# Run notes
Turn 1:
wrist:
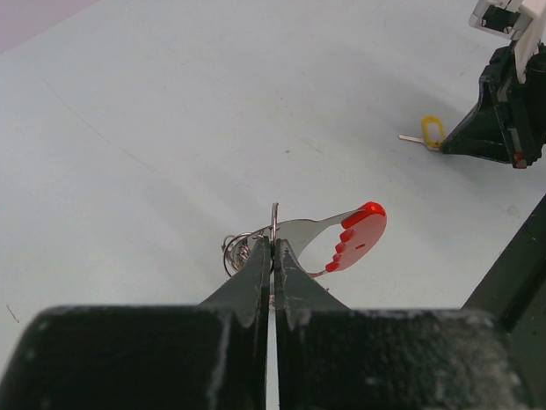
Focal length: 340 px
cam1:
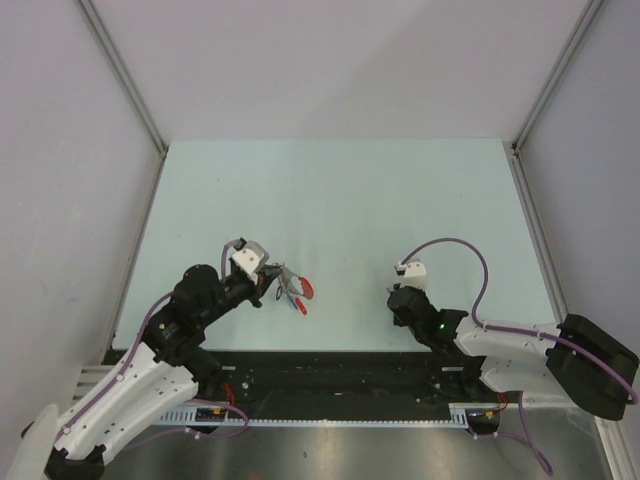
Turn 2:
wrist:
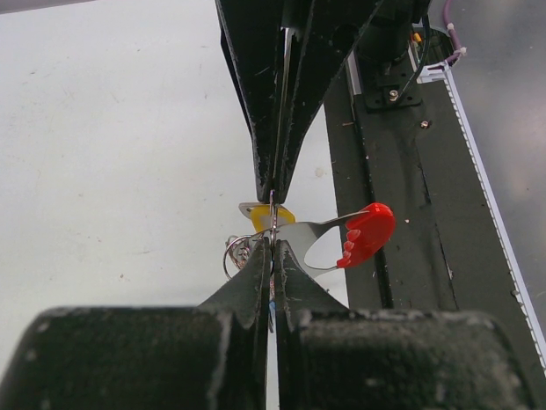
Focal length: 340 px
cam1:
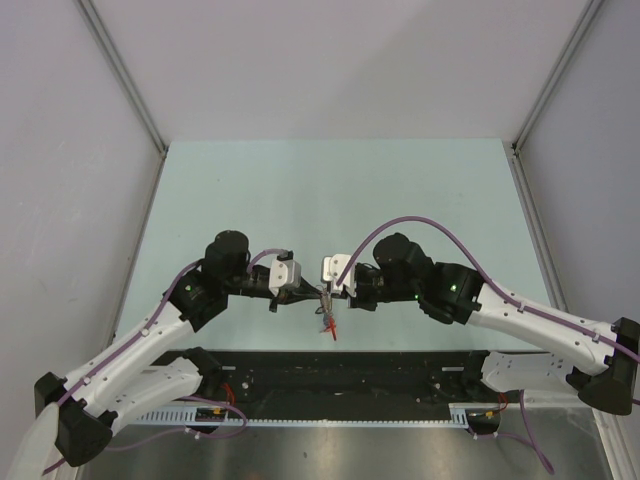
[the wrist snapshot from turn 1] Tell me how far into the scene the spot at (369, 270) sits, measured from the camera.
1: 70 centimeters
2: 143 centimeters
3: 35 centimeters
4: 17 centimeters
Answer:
3
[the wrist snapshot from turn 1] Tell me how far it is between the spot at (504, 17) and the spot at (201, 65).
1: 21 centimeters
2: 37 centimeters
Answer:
2
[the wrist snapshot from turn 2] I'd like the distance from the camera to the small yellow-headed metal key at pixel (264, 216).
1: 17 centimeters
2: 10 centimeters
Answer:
1
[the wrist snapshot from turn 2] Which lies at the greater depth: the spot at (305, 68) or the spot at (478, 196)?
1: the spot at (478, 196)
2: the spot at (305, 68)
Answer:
1
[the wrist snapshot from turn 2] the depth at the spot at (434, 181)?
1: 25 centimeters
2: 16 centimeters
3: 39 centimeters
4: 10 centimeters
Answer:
3
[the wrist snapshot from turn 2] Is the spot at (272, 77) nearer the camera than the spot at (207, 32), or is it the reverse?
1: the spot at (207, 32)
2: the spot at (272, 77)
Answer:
2
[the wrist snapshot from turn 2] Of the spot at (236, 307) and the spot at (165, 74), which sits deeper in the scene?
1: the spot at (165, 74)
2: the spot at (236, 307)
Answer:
1
